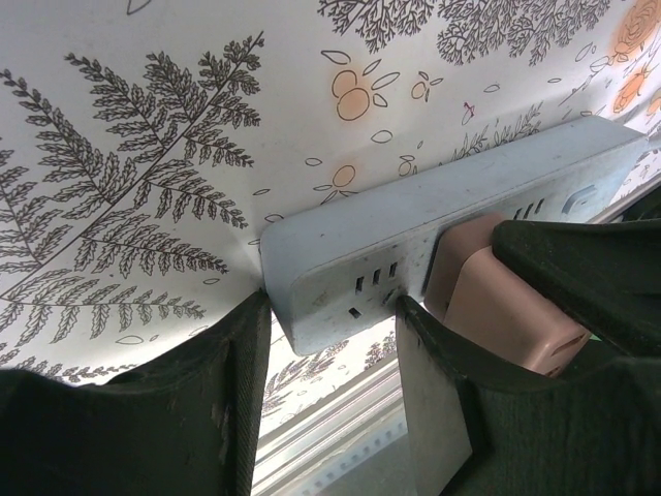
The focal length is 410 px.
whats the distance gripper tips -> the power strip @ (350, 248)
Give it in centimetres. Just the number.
3.6
